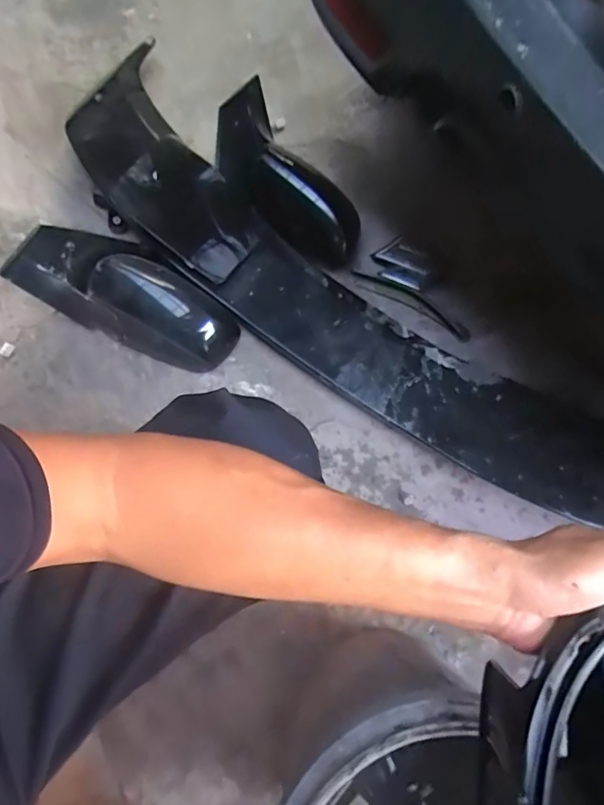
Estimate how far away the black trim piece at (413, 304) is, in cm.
88.7
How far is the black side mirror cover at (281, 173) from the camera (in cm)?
88.2
